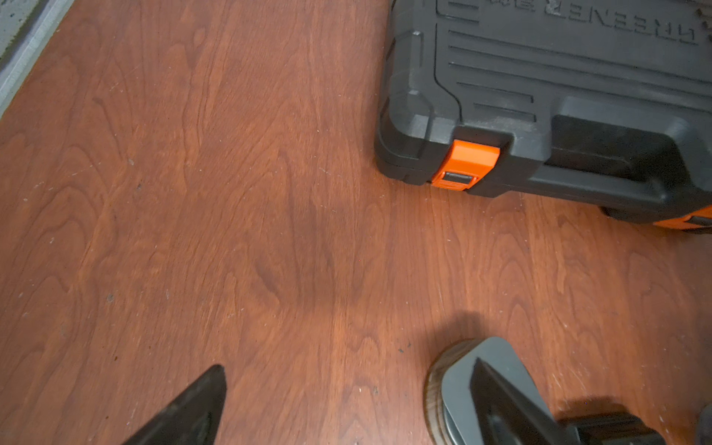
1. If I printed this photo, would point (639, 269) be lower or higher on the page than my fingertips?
higher
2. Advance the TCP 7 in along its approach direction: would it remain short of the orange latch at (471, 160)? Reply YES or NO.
NO
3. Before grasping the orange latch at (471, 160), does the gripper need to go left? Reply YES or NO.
NO
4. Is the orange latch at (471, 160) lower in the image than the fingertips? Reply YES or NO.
NO
